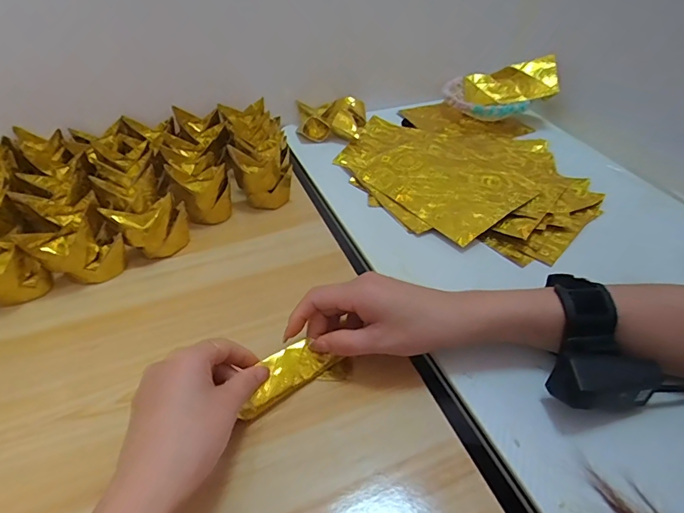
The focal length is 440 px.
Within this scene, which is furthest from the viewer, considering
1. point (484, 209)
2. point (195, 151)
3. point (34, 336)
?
point (195, 151)

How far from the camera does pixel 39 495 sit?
28.0 cm

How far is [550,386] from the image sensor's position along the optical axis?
309 mm

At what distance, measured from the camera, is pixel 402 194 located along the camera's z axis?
49.4cm

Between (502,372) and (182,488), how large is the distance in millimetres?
235

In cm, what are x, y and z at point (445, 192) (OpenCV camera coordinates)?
(11.4, -7.0, 48.7)

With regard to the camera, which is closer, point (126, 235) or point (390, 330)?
point (390, 330)

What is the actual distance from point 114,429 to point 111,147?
321 millimetres

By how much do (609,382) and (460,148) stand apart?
0.347 m

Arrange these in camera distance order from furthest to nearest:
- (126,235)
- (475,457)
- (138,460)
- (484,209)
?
(484,209), (126,235), (475,457), (138,460)

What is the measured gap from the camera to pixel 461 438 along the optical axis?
1.005 feet

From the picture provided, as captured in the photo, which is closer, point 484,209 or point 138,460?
point 138,460

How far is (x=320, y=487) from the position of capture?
0.285 m

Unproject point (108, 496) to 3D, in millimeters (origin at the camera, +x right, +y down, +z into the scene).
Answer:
(-118, 121, 223)

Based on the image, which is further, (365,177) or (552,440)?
(365,177)

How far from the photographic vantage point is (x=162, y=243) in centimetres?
43.3

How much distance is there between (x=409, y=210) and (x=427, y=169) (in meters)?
0.070

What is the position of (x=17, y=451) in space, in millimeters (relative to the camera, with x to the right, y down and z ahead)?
(-221, 133, 301)

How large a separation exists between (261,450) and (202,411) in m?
0.069

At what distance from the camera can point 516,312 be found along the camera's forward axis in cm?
31.0

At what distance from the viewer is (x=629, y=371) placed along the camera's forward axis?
29.6 cm

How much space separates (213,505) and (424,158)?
0.414 m

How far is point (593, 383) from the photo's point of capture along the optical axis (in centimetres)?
28.4
